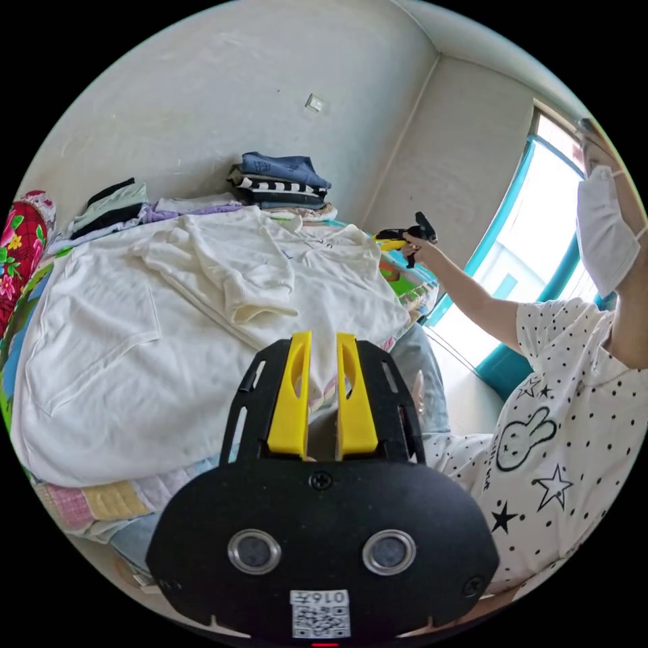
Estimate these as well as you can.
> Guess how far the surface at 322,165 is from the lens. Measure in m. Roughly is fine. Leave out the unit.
1.04
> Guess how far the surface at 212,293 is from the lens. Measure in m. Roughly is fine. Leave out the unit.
0.25
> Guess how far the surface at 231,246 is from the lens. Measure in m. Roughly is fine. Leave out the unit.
0.38
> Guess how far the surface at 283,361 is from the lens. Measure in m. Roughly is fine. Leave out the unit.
0.09
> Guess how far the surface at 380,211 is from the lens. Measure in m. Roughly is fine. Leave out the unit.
1.67
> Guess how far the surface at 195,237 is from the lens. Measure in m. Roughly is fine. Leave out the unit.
0.31
